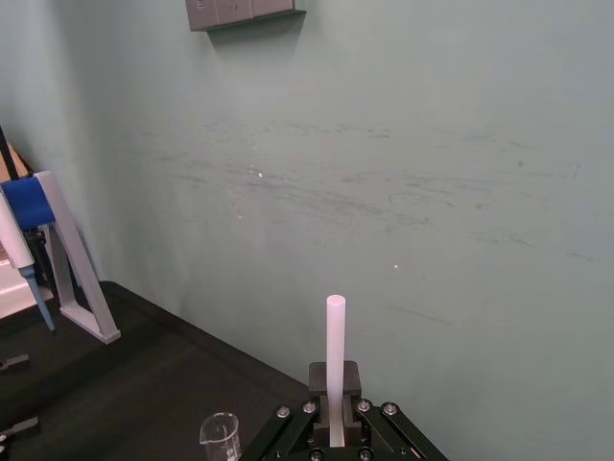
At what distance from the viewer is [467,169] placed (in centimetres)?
55.5

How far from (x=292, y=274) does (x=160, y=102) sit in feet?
1.773

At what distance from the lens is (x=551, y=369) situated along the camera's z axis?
22.76 inches

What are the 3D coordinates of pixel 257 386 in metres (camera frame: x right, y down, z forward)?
(-0.073, 0.205, 0.516)

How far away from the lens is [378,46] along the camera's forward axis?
57.2 centimetres

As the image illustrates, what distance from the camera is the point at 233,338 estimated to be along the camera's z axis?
1.116 metres

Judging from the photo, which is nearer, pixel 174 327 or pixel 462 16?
pixel 462 16

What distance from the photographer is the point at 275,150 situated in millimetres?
764

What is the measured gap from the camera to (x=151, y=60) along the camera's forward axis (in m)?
0.903

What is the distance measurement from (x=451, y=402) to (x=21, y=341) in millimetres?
771

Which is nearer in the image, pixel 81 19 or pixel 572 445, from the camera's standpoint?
pixel 572 445

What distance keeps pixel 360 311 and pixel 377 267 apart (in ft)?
0.387

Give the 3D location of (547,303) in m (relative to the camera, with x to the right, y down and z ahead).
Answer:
(0.347, 0.097, 0.549)

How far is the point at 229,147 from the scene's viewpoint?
0.843 m

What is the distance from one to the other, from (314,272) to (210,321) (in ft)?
1.639

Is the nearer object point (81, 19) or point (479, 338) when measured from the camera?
point (479, 338)

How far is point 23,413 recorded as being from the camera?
487 mm

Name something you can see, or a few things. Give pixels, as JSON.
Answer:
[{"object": "rod", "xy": [335, 356]}]
